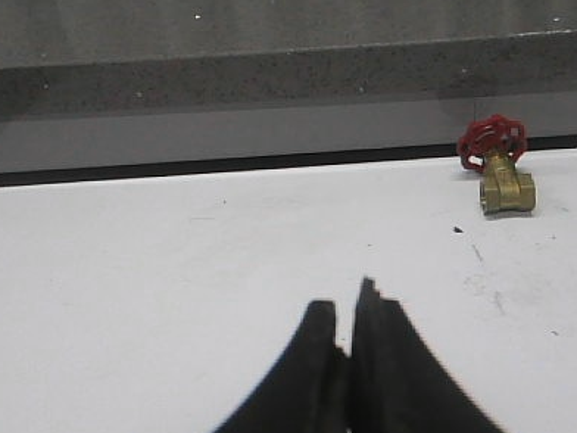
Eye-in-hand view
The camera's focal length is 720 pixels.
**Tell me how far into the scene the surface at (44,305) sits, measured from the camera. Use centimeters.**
The camera is 45 cm from the surface at (44,305).

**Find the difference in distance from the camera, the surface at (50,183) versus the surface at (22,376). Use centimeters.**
20 cm.

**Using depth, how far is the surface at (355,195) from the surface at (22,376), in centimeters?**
Roughly 25 cm in a straight line.

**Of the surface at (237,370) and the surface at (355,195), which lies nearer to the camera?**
The surface at (237,370) is the nearer one.

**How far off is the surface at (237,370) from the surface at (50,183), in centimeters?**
I'd say 29 cm.

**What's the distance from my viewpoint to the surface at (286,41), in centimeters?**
I'd estimate 55 cm.

